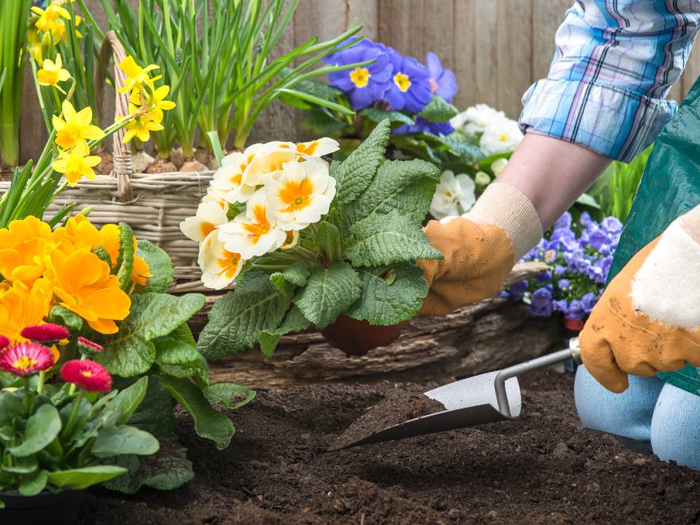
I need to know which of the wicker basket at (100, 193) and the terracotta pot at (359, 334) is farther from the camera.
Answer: the wicker basket
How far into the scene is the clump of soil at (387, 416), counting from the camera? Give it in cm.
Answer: approx. 117.8cm
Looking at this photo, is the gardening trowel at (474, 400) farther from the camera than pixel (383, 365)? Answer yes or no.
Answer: no
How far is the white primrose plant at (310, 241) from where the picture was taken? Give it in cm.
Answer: approx. 115.2cm
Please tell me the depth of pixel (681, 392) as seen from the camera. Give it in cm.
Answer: approx. 123.7cm
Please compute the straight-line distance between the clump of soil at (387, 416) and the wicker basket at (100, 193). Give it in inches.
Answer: approx. 15.6in
